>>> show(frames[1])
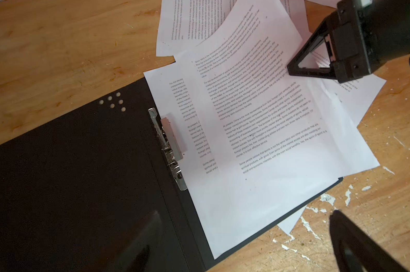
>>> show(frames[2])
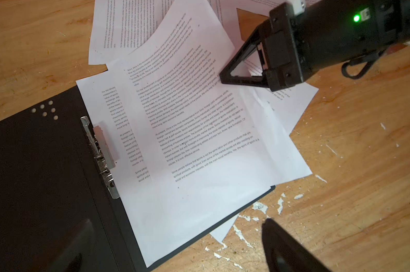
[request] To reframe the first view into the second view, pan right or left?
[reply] right
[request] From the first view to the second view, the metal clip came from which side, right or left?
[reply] right
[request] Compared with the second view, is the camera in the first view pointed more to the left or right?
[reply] left
